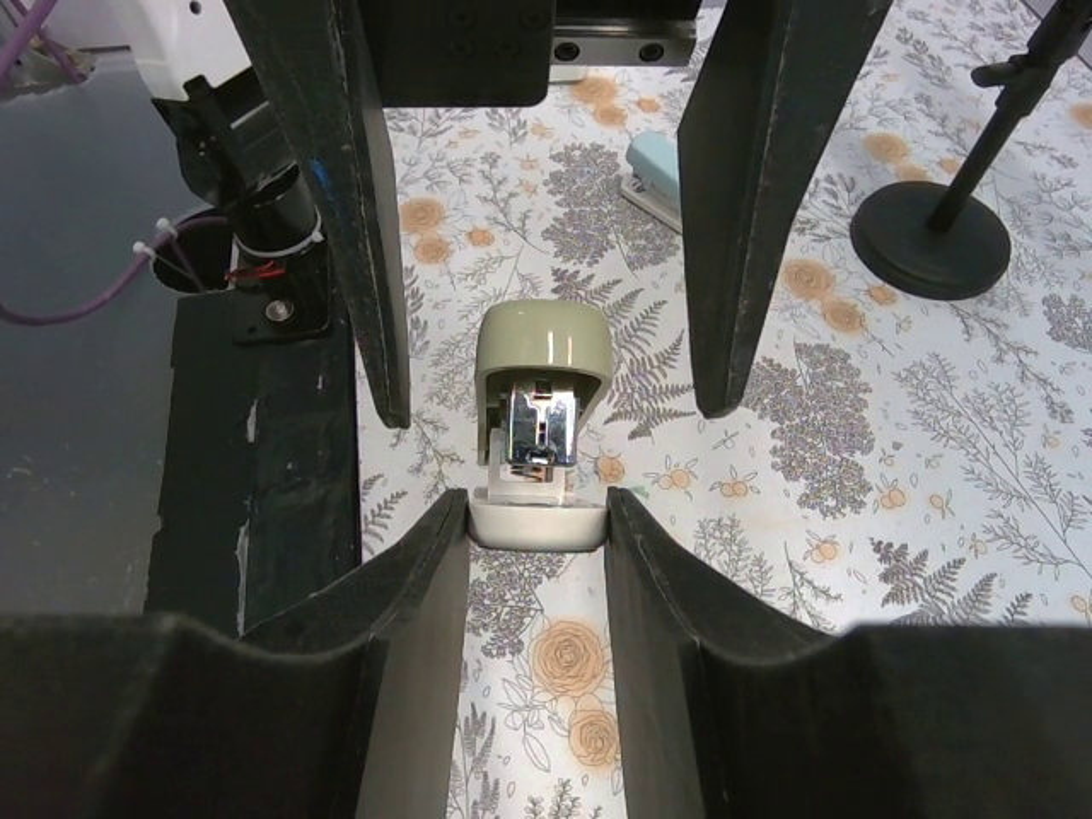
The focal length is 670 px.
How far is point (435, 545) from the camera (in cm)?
10.6
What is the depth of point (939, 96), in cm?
61.3
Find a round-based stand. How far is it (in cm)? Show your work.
Location: (949, 265)
Edges: (859, 211), (1004, 272)
Apparent size = sqrt((1004 - 859)^2 + (272 - 211)^2) = 157 px
Physical size: about 11.0 cm
Distance = focal length * physical size / apparent size = 670 * 11.0 / 157 = 46.9 cm
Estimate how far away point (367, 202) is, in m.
0.112
